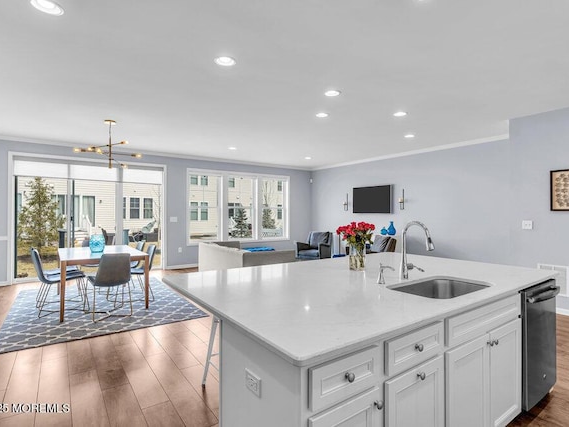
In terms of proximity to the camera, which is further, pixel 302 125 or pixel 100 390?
pixel 302 125

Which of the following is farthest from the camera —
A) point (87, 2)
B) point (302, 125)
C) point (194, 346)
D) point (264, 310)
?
point (302, 125)

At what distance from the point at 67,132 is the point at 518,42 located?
20.0 feet

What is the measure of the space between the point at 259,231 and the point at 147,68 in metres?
6.30

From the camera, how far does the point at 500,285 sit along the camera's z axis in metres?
2.01

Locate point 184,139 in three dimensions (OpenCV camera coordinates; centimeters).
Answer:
(-176, -131, 609)

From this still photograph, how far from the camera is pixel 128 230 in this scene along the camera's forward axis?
737cm

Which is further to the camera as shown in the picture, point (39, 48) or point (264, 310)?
point (39, 48)

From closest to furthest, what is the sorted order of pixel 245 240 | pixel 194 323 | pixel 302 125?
1. pixel 194 323
2. pixel 302 125
3. pixel 245 240

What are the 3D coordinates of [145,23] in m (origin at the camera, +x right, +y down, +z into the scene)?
(-0.95, -1.29, 2.36)

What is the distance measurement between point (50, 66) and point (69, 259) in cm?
220

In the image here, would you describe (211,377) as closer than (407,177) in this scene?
Yes

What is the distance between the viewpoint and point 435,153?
6714 mm

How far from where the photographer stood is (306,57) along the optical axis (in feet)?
9.33

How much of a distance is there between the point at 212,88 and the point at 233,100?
411 millimetres

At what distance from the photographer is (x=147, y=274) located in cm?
459

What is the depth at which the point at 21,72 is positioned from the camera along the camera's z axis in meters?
3.20

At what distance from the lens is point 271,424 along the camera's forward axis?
1248 millimetres

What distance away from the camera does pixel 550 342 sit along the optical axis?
231cm

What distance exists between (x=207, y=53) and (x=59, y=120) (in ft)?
10.7

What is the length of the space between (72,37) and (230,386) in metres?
2.65

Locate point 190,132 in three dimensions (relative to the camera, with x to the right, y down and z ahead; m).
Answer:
(-1.51, -1.30, 5.56)

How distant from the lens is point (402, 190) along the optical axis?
7.33m
